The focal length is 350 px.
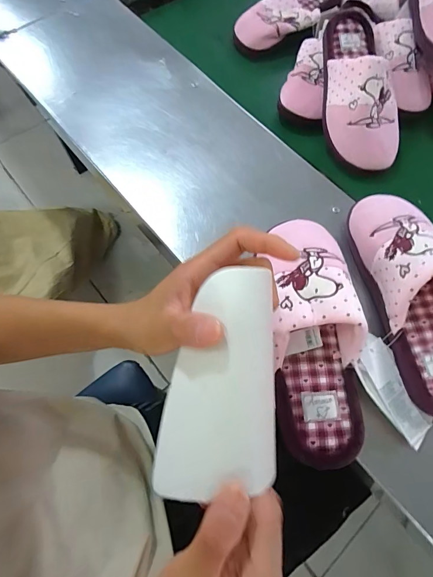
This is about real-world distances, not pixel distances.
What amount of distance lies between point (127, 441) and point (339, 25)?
0.667m

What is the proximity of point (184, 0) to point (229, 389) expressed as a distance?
79.8cm

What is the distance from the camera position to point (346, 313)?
322 millimetres

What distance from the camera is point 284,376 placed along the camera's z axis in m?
0.346

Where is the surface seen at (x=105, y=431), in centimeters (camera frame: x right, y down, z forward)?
(-13.3, 17.2, 44.5)

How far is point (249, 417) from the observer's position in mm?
226

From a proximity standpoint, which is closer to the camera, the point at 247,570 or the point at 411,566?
the point at 247,570

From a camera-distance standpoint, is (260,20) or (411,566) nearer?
(260,20)

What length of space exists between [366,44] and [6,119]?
1499mm

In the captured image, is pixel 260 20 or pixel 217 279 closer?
pixel 217 279

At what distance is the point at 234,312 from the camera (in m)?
0.221

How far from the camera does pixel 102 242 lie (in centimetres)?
123.4

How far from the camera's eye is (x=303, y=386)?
13.45 inches

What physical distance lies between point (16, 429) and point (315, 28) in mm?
754

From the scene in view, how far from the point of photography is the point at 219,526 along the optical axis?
21.4 cm

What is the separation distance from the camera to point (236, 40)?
62.2 centimetres

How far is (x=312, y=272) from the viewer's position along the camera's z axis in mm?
355

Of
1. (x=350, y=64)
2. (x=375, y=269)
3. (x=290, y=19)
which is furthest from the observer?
(x=290, y=19)

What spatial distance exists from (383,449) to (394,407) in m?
0.041

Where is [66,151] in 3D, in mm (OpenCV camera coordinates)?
(-577, -535, 1346)

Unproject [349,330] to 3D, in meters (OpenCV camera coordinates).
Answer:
(0.132, 0.040, 0.340)

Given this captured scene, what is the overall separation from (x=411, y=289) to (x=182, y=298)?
0.230 metres

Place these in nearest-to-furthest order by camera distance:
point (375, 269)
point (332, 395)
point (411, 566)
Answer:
point (332, 395) < point (375, 269) < point (411, 566)
